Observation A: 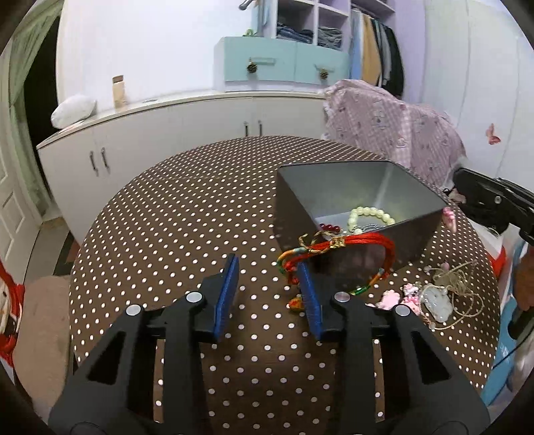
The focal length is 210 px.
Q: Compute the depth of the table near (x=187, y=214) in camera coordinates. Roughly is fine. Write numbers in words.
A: twenty-two centimetres
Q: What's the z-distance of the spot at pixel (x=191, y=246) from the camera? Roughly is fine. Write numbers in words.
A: eighteen centimetres
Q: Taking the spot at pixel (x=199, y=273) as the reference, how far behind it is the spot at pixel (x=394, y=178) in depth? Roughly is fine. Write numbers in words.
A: four centimetres
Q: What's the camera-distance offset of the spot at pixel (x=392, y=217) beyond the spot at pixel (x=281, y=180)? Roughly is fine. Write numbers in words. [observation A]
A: five centimetres
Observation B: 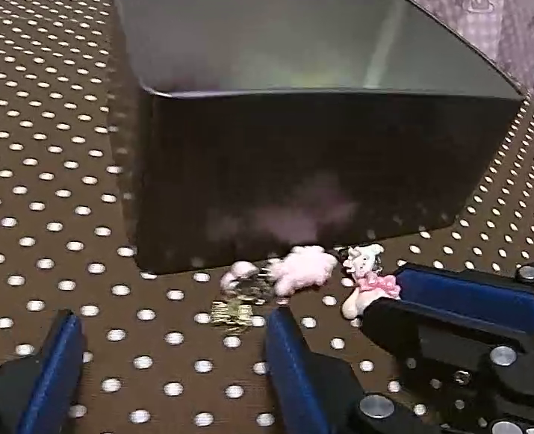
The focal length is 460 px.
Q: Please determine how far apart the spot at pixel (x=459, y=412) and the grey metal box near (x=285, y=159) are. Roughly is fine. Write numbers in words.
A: ten centimetres
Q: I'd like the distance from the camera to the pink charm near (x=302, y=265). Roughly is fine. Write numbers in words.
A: fifteen centimetres
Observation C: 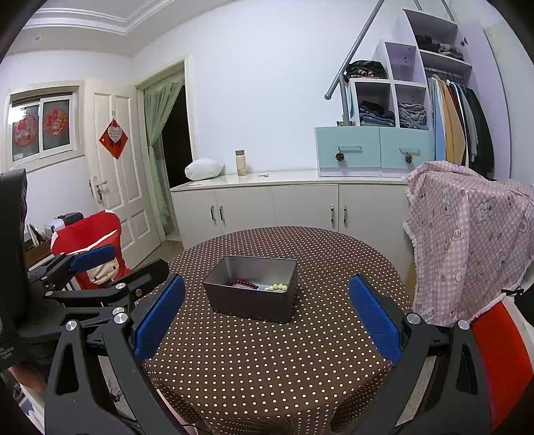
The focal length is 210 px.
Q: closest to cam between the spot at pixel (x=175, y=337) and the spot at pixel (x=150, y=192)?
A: the spot at pixel (x=175, y=337)
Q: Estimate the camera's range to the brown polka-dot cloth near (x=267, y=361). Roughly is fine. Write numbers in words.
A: twenty-three centimetres
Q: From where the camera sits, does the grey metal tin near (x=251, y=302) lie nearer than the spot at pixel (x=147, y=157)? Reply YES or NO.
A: YES
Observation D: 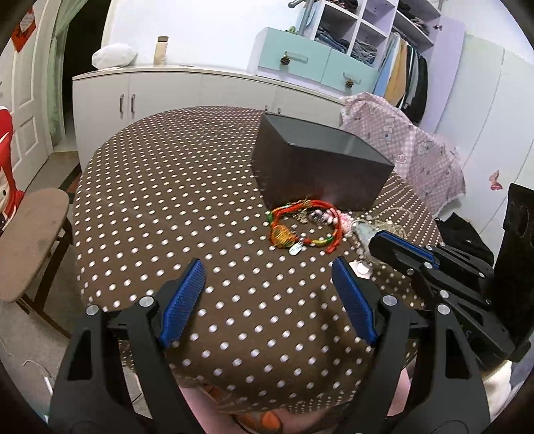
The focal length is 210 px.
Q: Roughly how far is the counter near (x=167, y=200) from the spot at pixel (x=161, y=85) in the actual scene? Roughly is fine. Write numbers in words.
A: ninety-two centimetres
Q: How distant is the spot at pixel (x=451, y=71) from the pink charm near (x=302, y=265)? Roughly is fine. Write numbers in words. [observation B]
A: eleven centimetres
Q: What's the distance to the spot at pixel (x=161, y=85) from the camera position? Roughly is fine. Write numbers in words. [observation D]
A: seventy-six centimetres
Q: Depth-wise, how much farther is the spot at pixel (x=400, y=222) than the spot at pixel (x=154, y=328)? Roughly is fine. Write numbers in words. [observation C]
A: ninety-one centimetres
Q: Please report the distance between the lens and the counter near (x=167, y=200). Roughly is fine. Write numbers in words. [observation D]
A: seventeen centimetres
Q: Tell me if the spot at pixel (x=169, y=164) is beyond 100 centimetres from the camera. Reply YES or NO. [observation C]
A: YES
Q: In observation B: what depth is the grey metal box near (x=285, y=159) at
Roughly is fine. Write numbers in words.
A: thirteen centimetres
